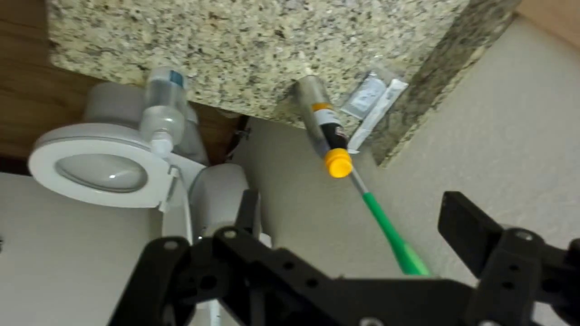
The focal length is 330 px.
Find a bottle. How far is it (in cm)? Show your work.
Pixel: (161, 127)
Edges: (145, 109), (184, 115)
Size in the image = √((184 − 145)² + (115 − 109)²) = 39 px
Real size ≈ 4.8 cm
Depth = focal length × real size ÷ size in the image = 330 × 4.8 ÷ 39 = 40.6 cm
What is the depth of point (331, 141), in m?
0.475
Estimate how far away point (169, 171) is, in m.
1.248
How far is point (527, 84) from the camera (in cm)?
45.2
